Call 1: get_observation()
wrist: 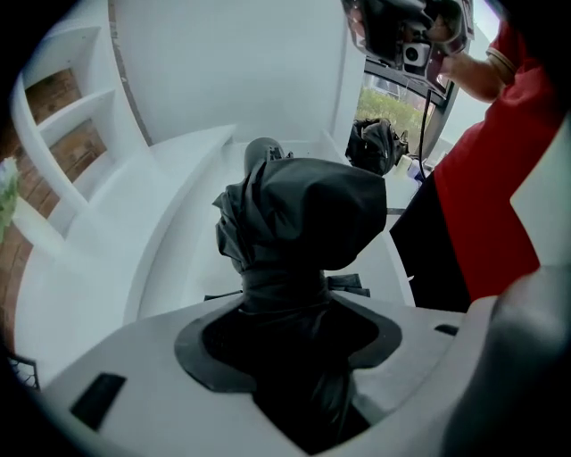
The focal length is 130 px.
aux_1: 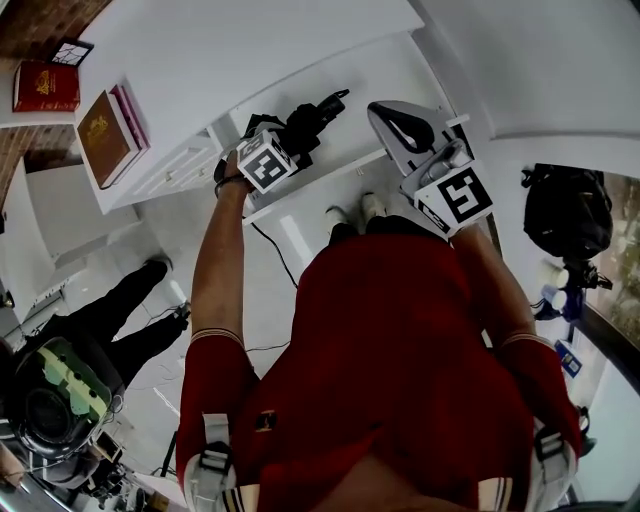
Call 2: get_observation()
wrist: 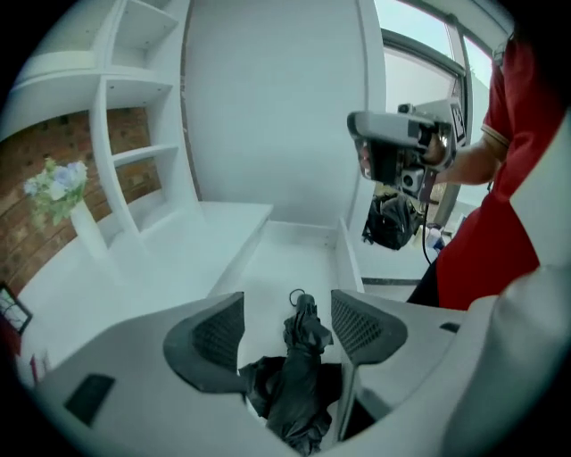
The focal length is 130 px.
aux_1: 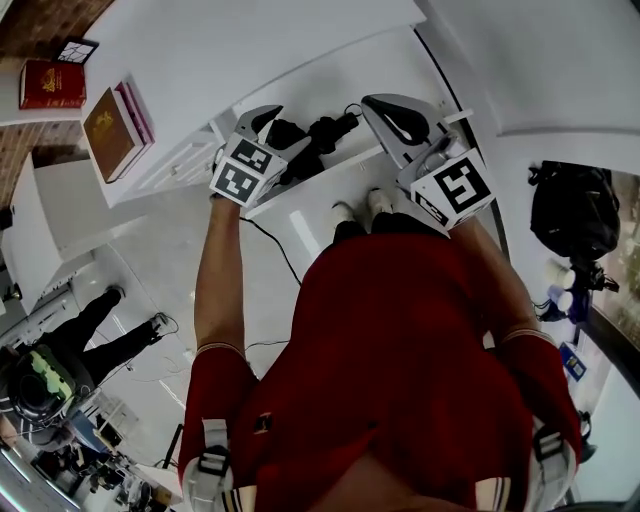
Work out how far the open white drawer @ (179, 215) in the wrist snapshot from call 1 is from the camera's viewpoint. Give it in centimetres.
about 18.9 cm
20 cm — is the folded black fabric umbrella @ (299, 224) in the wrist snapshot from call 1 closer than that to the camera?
yes
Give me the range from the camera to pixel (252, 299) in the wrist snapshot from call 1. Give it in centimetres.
about 9.0 cm
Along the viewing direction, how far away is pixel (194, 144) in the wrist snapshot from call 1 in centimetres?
about 24.8 cm
